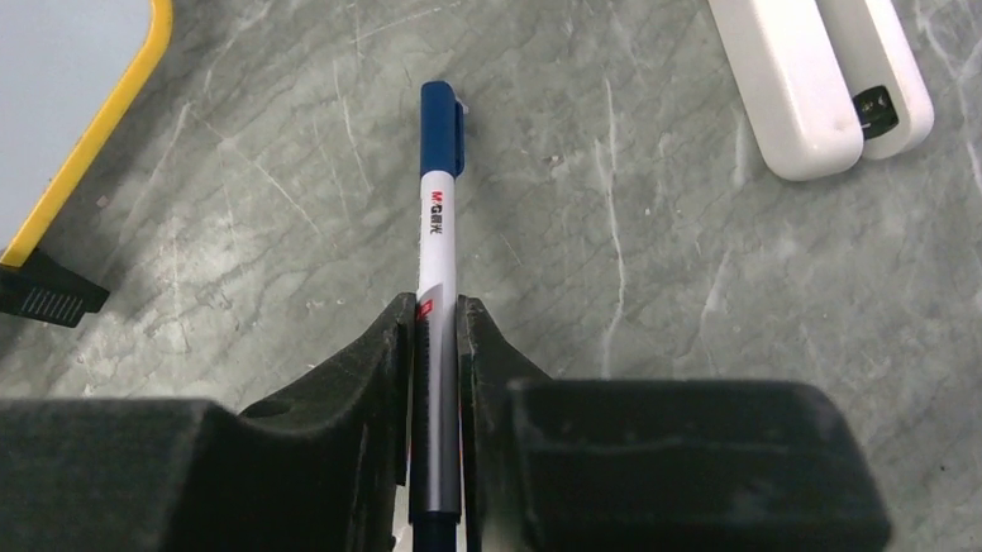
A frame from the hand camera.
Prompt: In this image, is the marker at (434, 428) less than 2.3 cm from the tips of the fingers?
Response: No.

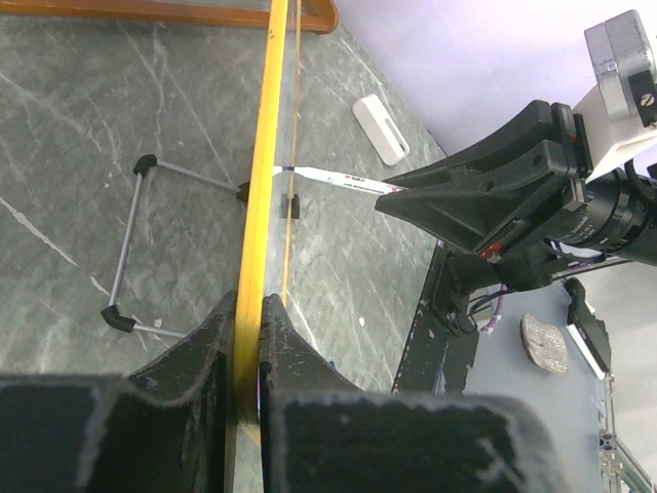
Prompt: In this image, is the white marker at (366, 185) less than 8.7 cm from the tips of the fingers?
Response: No.

